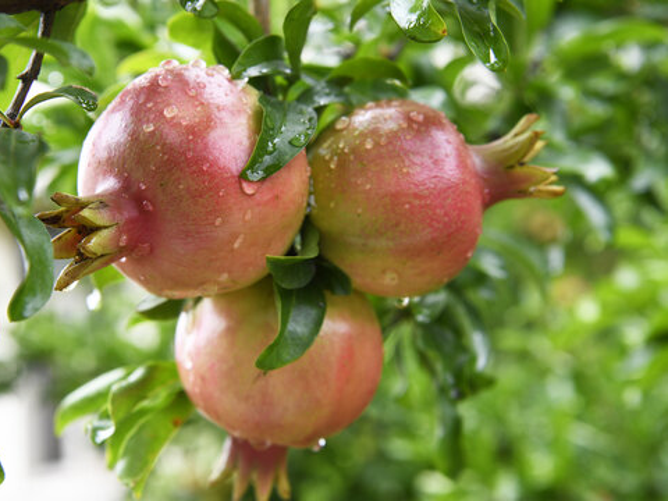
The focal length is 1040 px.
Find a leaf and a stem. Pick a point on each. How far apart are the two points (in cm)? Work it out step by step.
Leaf: pixel (18, 215), depth ≈ 32.7 cm
Stem: pixel (31, 68), depth ≈ 38.7 cm
Gap across the image ≈ 5.7 cm
Depth gap = 38.7 − 32.7 = 6.0 cm
Distance = √(gap across the image² + depth gap²) = √(5.7² + 6.0²) = 8.3 cm
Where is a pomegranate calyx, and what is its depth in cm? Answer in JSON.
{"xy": [82, 235], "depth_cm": 37.0}
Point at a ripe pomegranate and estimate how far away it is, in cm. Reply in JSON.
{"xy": [178, 187], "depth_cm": 36.4}
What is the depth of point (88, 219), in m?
0.356
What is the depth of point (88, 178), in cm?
38.0
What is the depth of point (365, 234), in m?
0.406
